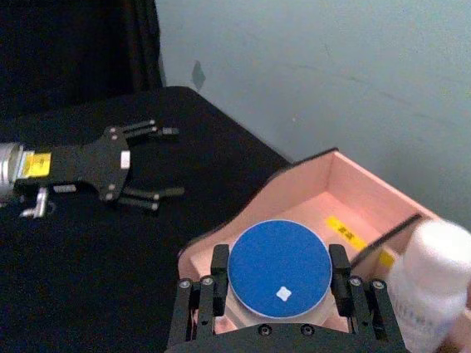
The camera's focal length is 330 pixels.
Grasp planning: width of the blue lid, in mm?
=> 46 mm
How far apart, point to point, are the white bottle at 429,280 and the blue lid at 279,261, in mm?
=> 90 mm
